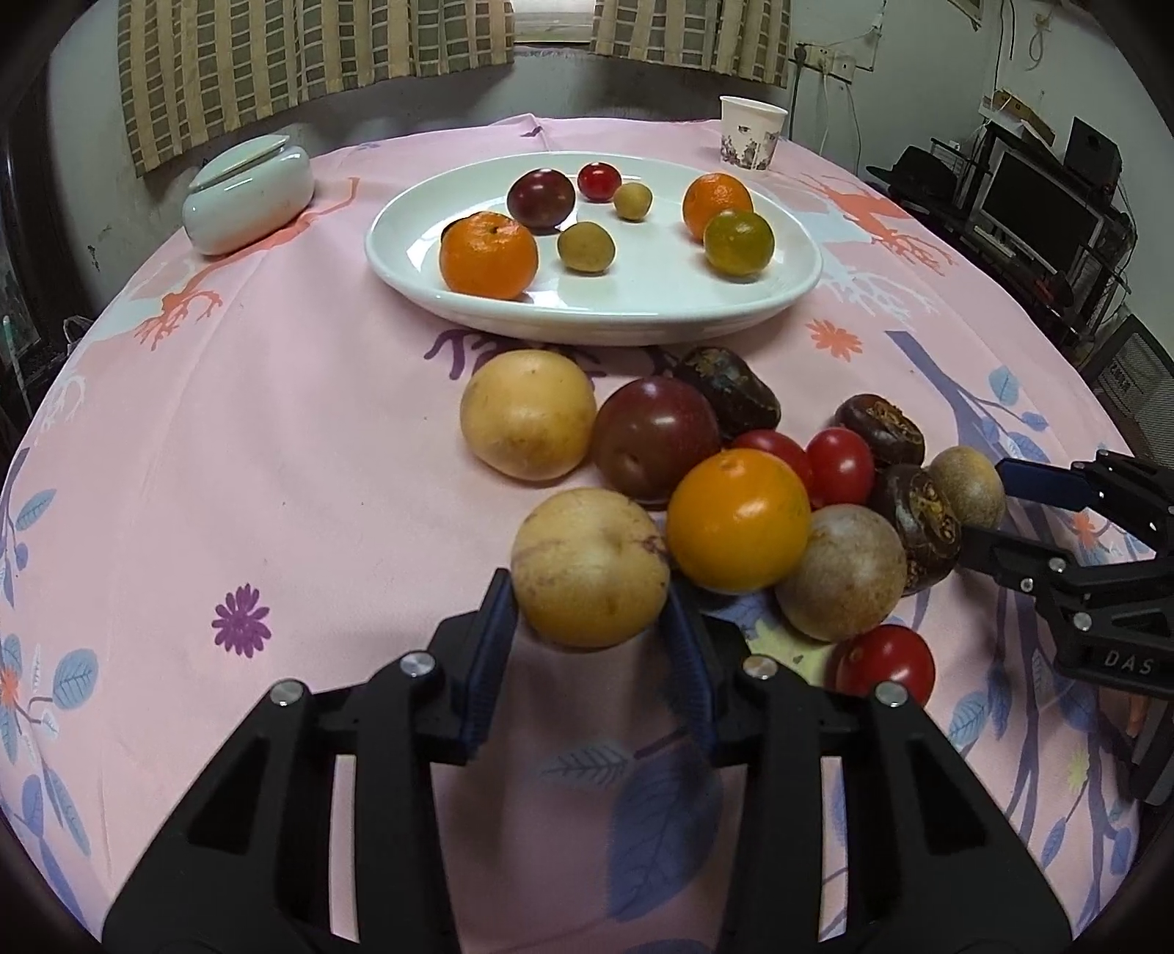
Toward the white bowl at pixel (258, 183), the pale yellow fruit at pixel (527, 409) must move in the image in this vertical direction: up.
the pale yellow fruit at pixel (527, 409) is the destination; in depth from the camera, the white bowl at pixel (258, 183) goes closer
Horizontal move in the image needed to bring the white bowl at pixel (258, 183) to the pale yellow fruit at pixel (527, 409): right.
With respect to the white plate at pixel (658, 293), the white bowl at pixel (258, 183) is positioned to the left in the frame.
